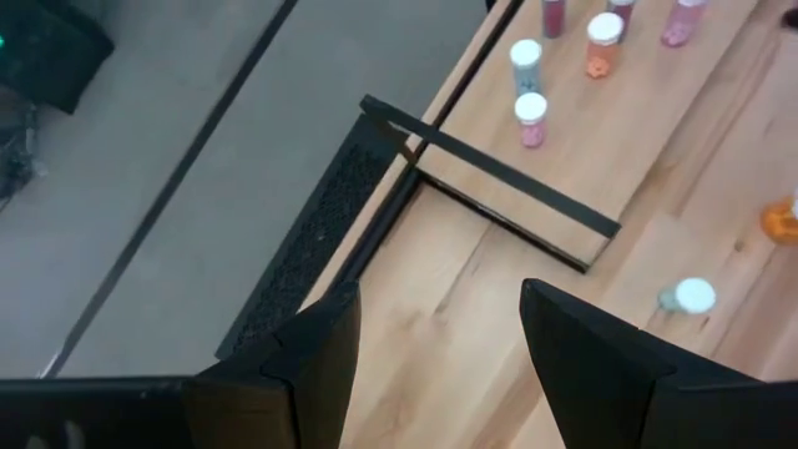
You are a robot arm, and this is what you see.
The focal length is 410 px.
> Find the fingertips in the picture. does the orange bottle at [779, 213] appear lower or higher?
Higher
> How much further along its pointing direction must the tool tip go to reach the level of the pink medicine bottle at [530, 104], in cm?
26.3 cm
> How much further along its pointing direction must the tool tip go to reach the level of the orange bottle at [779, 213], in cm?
23.0 cm
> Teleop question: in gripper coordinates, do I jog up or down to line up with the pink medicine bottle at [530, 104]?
Up
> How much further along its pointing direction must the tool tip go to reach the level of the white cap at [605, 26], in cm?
28.0 cm
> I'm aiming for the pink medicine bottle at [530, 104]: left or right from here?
Right
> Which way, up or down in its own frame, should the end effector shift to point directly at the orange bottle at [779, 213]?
Down
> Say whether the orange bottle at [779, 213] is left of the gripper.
No
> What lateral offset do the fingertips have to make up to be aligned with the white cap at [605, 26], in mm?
160 mm to the right
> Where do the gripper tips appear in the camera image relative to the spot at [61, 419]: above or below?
Above
